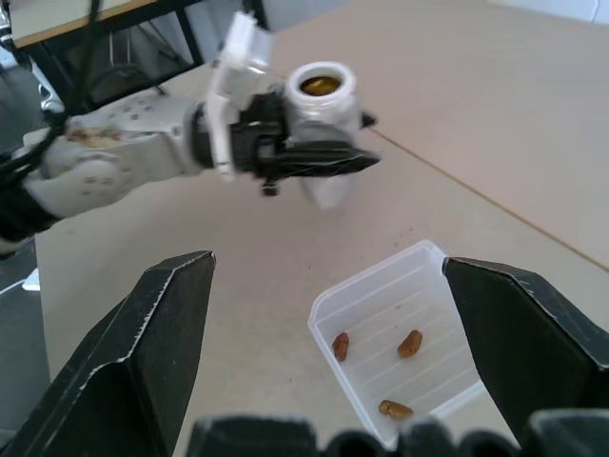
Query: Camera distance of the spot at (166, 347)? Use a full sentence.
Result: Measured from the camera, the spot at (166, 347) is 68 millimetres away.
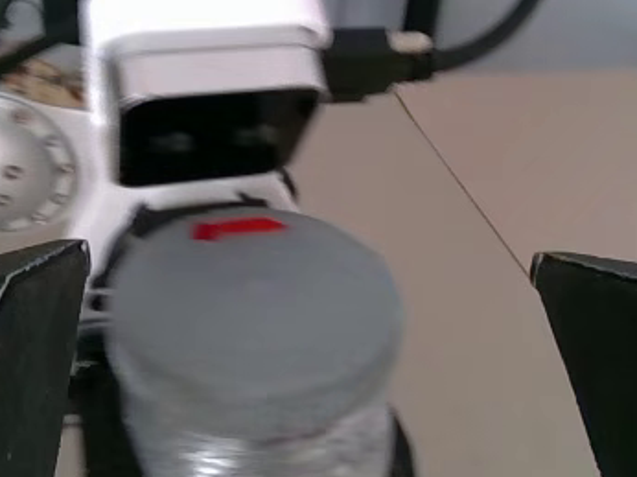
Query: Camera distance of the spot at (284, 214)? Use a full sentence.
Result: Measured from the camera, the spot at (284, 214) is 154 millimetres away.
